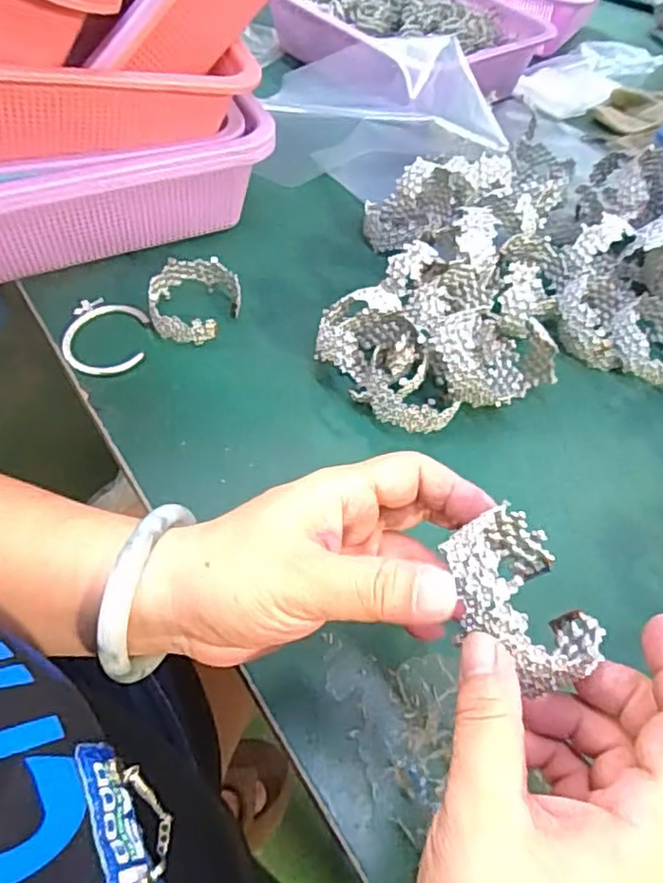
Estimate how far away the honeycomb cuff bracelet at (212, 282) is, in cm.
44.1
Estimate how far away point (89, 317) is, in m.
0.426
